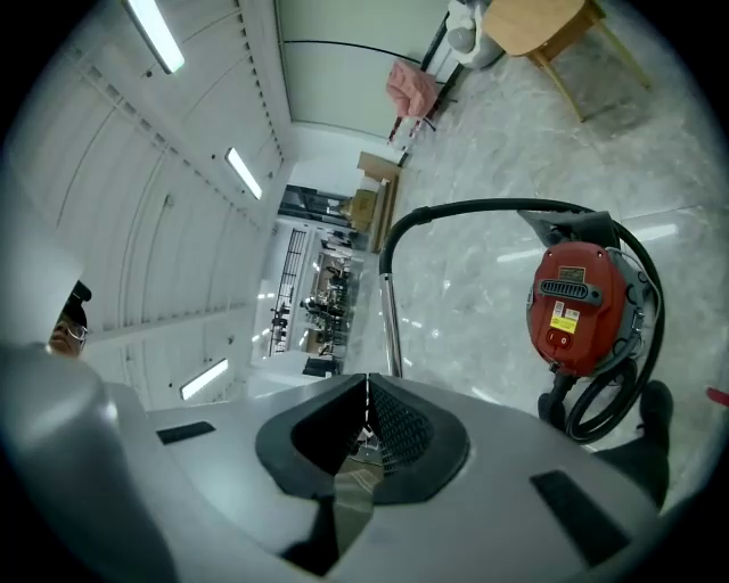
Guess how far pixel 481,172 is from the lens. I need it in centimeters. Approximately 104 centimeters
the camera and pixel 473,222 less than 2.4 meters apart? Yes
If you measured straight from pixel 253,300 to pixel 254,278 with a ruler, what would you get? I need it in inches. Approximately 21 inches
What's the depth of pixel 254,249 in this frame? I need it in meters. Approximately 3.45 meters
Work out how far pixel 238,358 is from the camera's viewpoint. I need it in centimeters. Approximately 333 centimeters
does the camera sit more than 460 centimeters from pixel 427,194 No
